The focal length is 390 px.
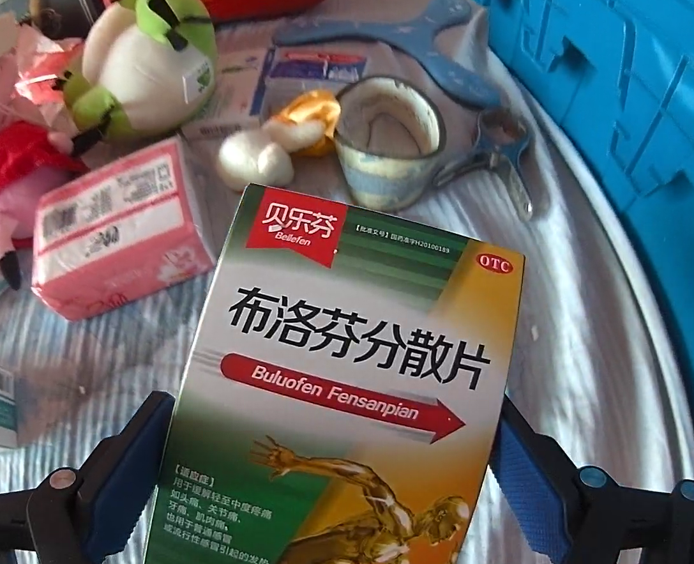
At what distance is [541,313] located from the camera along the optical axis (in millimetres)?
202

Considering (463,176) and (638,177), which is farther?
(463,176)

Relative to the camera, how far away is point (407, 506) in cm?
8.7

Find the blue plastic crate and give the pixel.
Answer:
(655, 103)

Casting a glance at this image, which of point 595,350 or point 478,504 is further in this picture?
point 595,350

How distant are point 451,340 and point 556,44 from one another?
0.692ft

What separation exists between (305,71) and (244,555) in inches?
11.97

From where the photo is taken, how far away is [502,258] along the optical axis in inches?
4.22

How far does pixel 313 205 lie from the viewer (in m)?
0.109

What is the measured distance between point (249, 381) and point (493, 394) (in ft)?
0.207

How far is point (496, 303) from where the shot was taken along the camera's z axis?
103 millimetres

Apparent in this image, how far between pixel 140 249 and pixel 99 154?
12.2cm

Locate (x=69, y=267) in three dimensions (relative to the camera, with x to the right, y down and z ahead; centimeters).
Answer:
(-15.2, -0.8, 17.8)

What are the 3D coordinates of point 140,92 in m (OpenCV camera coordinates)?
(-0.137, -0.128, 0.217)

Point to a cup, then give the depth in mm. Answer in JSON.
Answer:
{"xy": [387, 135], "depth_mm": 268}

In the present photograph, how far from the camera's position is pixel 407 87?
0.241 meters

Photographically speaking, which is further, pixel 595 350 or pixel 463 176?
pixel 463 176

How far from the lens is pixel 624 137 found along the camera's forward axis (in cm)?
15.7

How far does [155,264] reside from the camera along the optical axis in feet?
0.661
